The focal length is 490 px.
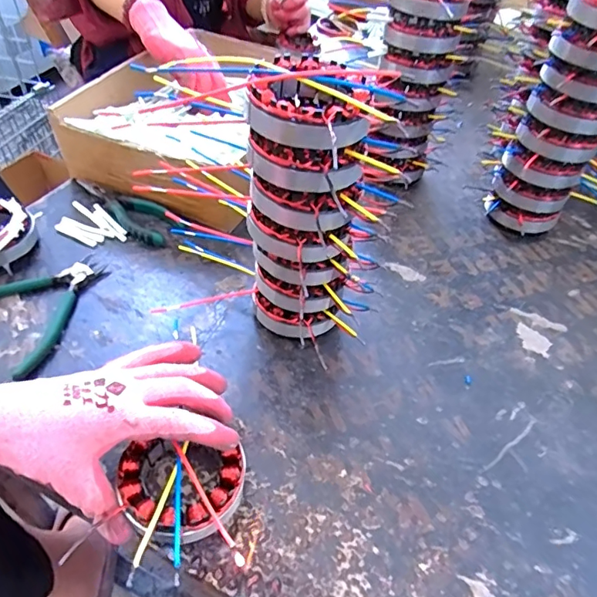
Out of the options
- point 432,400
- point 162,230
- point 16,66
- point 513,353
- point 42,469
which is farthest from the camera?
point 16,66

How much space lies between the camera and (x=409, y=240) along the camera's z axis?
1.910 ft

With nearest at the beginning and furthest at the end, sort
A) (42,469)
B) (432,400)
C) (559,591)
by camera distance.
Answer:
(42,469)
(559,591)
(432,400)

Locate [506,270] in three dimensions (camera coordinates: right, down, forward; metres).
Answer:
(0.239, -0.032, 0.559)

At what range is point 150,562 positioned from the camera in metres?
0.68

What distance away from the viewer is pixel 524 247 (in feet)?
1.95

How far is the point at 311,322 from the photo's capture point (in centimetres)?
44.4

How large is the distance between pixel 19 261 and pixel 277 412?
1.038 ft

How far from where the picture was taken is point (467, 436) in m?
0.41

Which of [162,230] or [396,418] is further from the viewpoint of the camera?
[162,230]

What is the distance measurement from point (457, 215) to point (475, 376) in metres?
0.26

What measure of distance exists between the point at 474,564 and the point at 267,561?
143 mm

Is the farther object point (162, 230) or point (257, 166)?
point (162, 230)

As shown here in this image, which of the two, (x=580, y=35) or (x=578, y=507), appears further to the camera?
(x=580, y=35)

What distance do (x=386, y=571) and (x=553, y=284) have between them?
37.3 cm

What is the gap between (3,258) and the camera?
485mm

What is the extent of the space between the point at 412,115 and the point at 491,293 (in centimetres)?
23.7

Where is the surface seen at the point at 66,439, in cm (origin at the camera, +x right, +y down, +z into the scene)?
(-14.3, 8.7, 30.0)

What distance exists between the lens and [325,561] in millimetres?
331

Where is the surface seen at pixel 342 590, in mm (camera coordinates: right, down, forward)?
(29, 192, 320)

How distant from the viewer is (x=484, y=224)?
2.033ft

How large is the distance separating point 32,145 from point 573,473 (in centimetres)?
131.3

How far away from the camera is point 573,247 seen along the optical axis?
0.59 m
